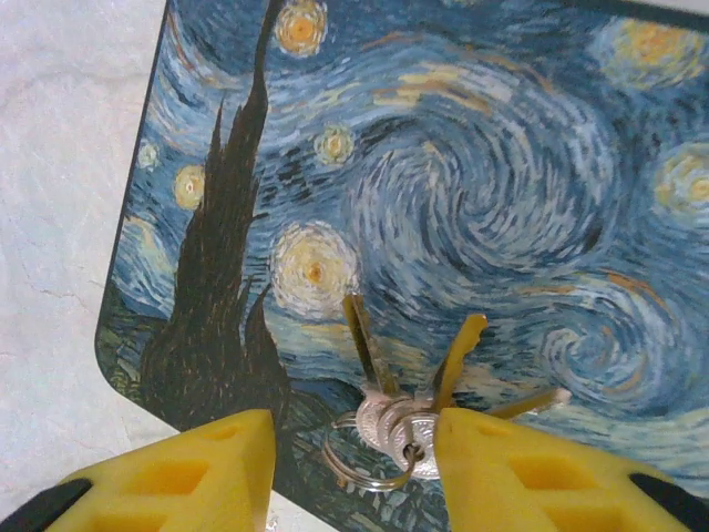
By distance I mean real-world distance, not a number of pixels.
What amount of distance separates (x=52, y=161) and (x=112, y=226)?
2.11 inches

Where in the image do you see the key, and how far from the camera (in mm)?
(412, 427), 94 mm

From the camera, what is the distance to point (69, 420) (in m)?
0.26

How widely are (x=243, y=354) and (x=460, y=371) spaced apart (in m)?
0.06

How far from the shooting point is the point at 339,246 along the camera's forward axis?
0.10 meters

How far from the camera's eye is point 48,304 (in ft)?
0.83

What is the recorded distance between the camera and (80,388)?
0.833ft

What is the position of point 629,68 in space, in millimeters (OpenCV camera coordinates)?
(50, -35, 76)

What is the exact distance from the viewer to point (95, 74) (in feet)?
0.71

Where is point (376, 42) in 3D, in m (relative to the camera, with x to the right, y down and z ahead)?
(0.006, -0.047, 0.091)

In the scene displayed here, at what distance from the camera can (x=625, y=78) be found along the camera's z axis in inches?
3.02

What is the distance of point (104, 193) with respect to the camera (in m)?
0.23

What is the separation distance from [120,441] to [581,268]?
26.1 centimetres

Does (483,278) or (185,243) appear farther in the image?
(185,243)

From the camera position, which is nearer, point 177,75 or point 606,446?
point 606,446

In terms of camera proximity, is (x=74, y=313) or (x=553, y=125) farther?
(x=74, y=313)

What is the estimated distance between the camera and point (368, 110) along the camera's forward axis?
0.307 ft

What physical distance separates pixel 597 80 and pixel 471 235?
0.117ft
